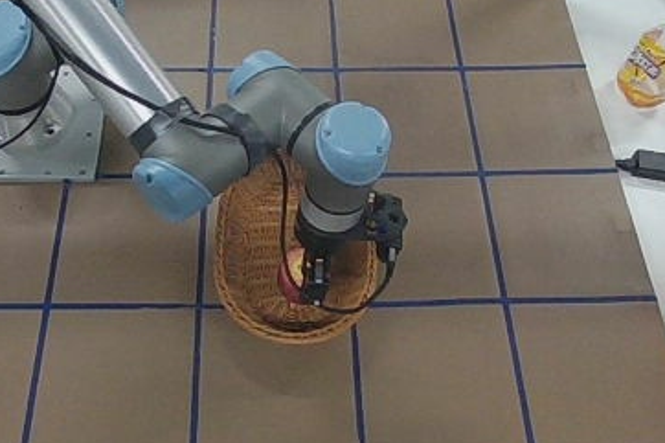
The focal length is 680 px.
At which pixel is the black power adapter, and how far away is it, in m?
(651, 164), 1.258 m
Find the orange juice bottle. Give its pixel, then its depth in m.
(662, 57), 1.252 m
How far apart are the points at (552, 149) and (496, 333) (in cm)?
36.9
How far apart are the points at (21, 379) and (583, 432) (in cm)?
81.6
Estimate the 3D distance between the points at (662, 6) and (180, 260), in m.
1.184
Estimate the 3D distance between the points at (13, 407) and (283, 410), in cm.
39.2
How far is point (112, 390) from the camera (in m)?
0.998
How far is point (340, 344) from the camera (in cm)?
102.8
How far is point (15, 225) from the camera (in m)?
1.134
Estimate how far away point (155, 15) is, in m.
1.373
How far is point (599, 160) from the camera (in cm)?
118.3
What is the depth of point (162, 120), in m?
0.673
